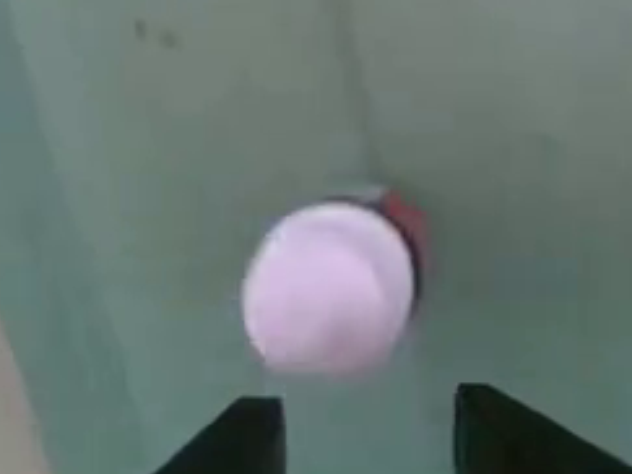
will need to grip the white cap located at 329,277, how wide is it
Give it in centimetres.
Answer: 1.7 centimetres
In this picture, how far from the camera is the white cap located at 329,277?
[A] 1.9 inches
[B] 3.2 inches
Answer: [B]
